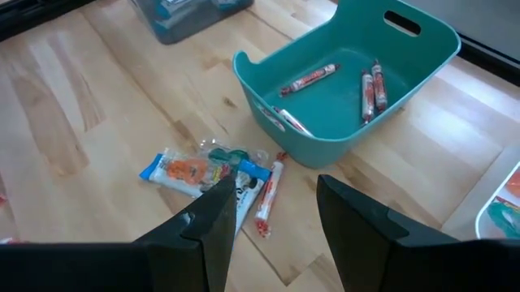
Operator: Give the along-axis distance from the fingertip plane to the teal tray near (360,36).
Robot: 10.8 in
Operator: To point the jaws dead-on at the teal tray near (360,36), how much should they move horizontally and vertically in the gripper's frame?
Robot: right by 4.7 in / up by 2.6 in
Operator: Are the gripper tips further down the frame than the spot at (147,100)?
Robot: yes
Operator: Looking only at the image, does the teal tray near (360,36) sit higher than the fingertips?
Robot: yes
